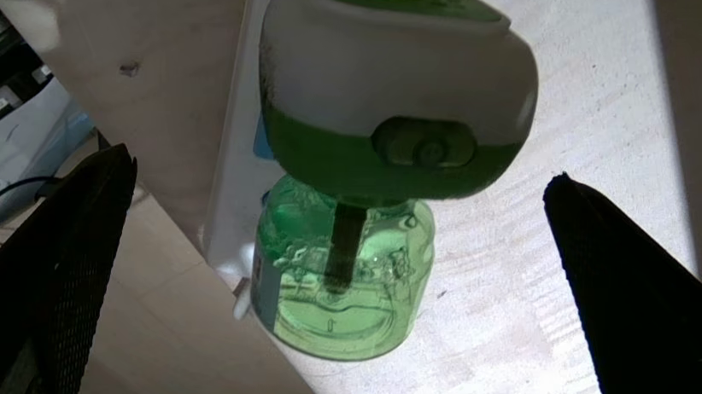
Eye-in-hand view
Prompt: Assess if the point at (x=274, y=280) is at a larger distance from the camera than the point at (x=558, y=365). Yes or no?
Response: no

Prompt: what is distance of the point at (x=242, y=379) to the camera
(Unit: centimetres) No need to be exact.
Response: about 143 centimetres

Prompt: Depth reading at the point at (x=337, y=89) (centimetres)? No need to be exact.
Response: about 9 centimetres

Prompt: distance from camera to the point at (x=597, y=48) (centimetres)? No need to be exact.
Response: about 22 centimetres

